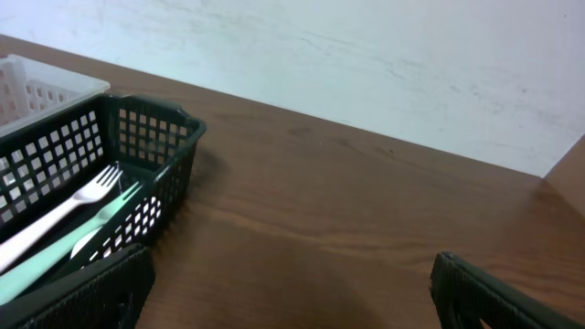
[request] What's the image-vertical offset of the mint fork @ (x=27, y=272) from the gripper's line in the wrist camera? Roughly is fine. Spell it out.
[reply] down: four inches
[request] From the wrist camera, does the white fork @ (x=96, y=188) show up left or right of the gripper?
[reply] left
[request] Robot self-check: advance 7 inches in gripper direction; still short of the mint fork @ (x=27, y=272)? Reply YES or NO.
[reply] NO
[request] What's the remaining forward stroke to the white fork @ (x=96, y=188)? Roughly is fine. Spell it out.
[reply] eight inches
[request] What is the lateral distance, with direction, from the gripper tips to the mint fork @ (x=27, y=272)? Roughly is fine. Spell it out.
[reply] left: eight inches
